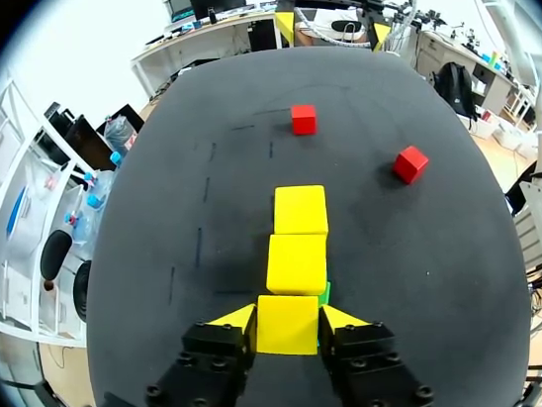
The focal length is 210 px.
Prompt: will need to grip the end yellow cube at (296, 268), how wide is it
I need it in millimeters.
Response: 29mm wide.

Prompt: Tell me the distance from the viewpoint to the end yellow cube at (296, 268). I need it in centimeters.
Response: Close to 10.4cm.

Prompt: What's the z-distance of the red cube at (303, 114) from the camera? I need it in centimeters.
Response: The depth is 24.3cm.

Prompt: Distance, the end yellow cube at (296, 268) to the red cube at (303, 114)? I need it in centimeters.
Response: About 21.9cm.

